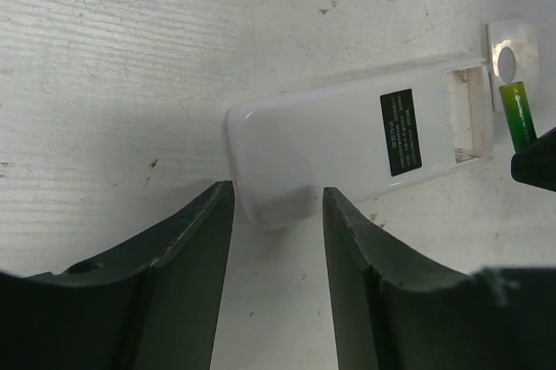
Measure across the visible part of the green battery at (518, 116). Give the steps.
Physical size ≈ 2.9 cm
Endpoints: (510, 84), (526, 146)
Apparent size = √((526 - 510)² + (146 - 84)²) = 64 px
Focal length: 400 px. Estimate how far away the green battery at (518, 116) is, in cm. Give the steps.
Distance from the camera = focal length · physical size / apparent size = 400 · 2.9 / 64 = 18.1 cm
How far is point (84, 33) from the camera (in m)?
0.145
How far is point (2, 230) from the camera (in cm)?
14.3
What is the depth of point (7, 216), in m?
0.143
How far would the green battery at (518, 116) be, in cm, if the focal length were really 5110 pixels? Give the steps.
Distance from the camera = focal length · physical size / apparent size = 5110 · 2.9 / 64 = 231.5 cm
